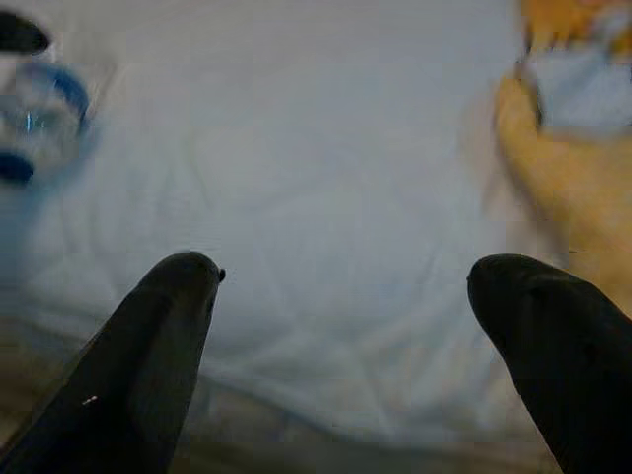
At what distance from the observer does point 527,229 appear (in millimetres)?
265

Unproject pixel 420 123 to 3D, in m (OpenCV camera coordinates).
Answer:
(0.092, -0.096, 0.343)

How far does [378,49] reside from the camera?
17.27 inches

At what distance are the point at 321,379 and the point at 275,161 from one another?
172 mm

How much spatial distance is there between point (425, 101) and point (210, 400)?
0.32 metres

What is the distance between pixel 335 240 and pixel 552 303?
0.675 ft

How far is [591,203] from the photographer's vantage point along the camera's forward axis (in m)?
0.24

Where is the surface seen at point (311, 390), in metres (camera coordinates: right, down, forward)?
(-0.001, 0.098, 0.252)

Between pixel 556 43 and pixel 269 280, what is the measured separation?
37.8 centimetres

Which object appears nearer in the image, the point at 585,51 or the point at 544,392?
the point at 544,392

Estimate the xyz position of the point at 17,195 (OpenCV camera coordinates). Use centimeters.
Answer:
(-24.5, -3.4, 32.9)

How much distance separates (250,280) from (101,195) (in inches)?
5.98

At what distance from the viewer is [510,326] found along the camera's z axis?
0.278ft

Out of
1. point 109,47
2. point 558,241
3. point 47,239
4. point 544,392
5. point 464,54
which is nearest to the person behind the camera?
point 544,392

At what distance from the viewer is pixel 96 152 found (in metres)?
0.35

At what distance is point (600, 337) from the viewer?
6.3 centimetres

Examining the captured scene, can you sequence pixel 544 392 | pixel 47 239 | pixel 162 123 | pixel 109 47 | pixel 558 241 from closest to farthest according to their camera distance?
1. pixel 544 392
2. pixel 558 241
3. pixel 47 239
4. pixel 162 123
5. pixel 109 47

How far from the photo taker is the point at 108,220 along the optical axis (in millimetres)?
311

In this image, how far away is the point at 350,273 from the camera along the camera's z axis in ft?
0.86

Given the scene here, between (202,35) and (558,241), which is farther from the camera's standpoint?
(202,35)

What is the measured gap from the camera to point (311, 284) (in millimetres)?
264

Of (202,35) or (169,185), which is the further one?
(202,35)

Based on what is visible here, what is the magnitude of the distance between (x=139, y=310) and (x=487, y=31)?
1.675 feet
